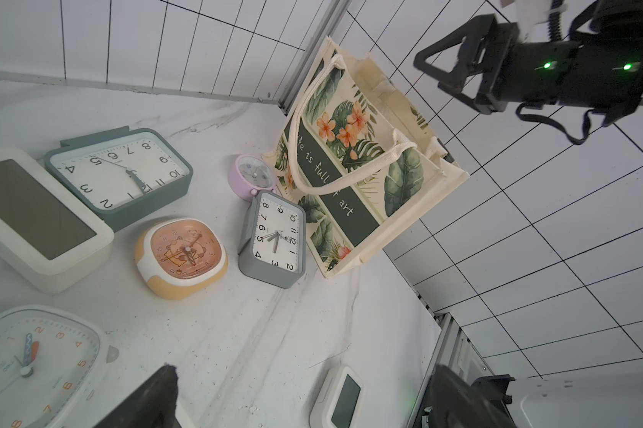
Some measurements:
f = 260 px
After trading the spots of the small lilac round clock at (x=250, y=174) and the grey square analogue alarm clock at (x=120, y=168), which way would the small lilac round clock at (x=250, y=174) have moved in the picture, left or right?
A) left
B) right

A

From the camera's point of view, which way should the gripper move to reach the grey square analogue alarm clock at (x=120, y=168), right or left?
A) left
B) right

A

